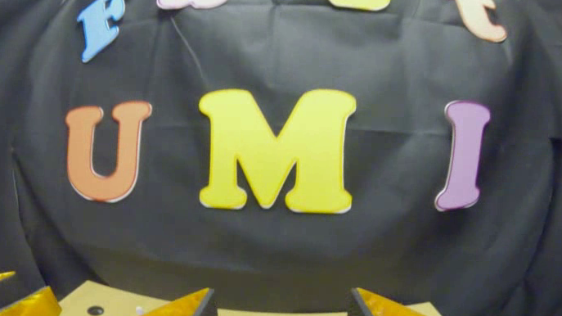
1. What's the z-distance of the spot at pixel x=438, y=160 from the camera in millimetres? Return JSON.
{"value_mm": 540}
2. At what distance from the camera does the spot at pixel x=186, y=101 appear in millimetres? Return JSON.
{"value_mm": 626}
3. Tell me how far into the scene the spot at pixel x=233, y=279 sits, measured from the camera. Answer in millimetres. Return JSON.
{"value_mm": 587}
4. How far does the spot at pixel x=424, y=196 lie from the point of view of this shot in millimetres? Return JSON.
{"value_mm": 538}
